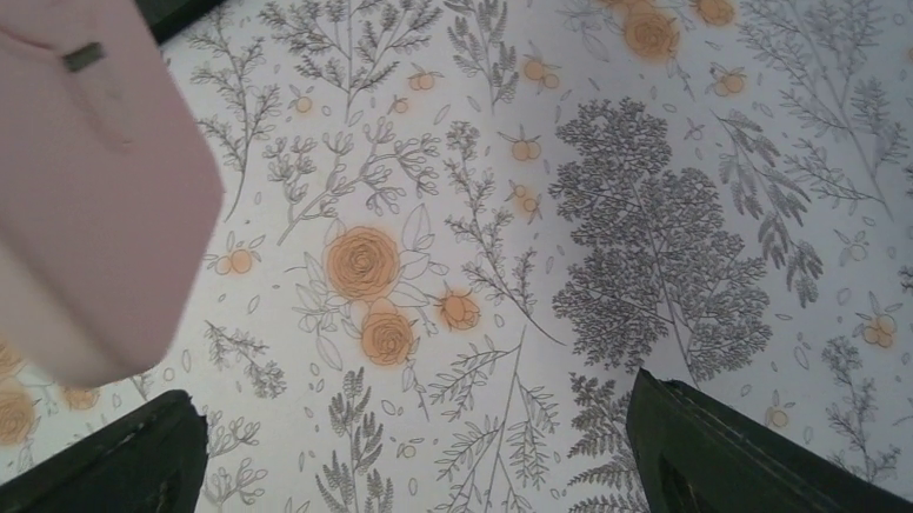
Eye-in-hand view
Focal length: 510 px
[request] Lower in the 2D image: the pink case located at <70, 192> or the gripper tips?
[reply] In the 2D image, the gripper tips appear lower than the pink case located at <70, 192>.
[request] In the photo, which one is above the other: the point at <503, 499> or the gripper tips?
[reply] In the photo, the gripper tips are above the point at <503, 499>.
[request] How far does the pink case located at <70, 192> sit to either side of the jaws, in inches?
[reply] 2.0 in to the left or so.
